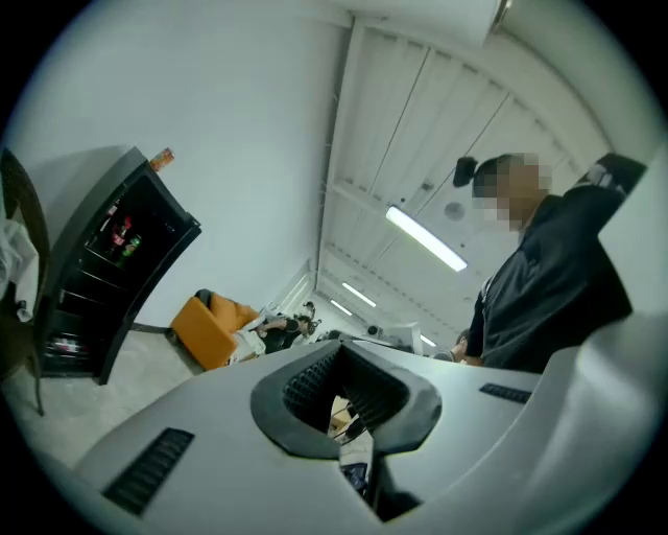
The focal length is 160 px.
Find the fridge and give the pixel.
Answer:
[105, 262]

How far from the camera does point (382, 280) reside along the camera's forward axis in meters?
3.83

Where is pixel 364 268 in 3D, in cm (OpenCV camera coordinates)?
(72.1, 5.0, 388.9)

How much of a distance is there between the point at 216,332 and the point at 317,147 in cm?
227.2

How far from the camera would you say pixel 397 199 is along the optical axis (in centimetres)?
197.8

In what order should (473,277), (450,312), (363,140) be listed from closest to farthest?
(363,140) → (473,277) → (450,312)

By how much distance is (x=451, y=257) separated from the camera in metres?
1.65

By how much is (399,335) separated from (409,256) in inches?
107.20

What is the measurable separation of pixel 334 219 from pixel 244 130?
2402 mm

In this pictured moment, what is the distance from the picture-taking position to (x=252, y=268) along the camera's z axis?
202.9 centimetres

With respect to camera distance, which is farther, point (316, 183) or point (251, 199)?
point (316, 183)

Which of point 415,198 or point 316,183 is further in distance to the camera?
point 316,183

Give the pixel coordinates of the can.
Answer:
(162, 160)

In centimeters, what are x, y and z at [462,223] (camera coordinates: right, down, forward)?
(158.7, -53.7, 162.5)

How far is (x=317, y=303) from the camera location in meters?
5.11

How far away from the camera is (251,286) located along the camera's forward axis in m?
2.28

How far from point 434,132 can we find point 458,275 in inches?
84.38

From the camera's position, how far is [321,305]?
16.753ft

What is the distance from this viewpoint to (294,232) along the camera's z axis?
2556 millimetres
